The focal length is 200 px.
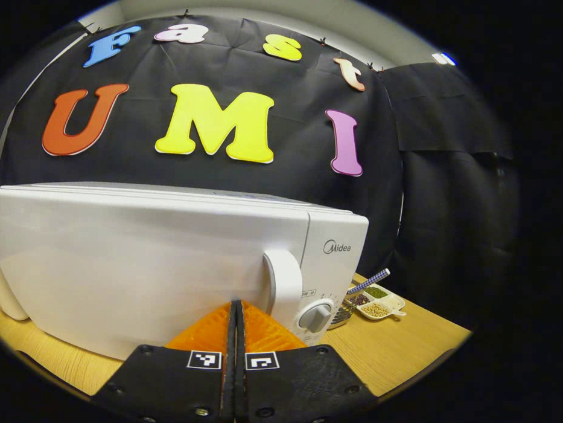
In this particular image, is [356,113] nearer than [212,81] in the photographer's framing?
No

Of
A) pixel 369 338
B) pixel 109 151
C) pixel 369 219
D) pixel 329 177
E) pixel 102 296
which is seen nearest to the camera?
pixel 102 296

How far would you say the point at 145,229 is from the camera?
0.295 ft

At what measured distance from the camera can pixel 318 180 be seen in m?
0.613

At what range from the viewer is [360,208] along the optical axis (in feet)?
2.337

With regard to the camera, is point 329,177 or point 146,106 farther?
point 329,177

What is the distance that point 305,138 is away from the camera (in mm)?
586

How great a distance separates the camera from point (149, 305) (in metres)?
0.094

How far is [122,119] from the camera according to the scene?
1.102 ft

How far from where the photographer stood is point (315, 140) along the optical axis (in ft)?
1.975

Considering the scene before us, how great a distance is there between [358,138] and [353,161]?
0.433 ft

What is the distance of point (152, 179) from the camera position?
1.324ft

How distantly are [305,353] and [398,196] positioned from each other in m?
0.980

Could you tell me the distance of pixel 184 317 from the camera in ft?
0.351

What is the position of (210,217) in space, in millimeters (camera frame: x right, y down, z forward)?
(-41, 4, 106)

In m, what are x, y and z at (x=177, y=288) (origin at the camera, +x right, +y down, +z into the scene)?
(-0.065, 0.058, 0.103)

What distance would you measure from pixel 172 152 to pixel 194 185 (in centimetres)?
11.6

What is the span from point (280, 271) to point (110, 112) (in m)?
0.625

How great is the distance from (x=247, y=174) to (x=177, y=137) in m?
0.226

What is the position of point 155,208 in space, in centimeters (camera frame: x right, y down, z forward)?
(-7.0, -0.2, 9.1)

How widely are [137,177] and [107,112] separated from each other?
27.0cm

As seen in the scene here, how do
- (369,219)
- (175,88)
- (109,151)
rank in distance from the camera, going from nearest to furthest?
(109,151), (175,88), (369,219)
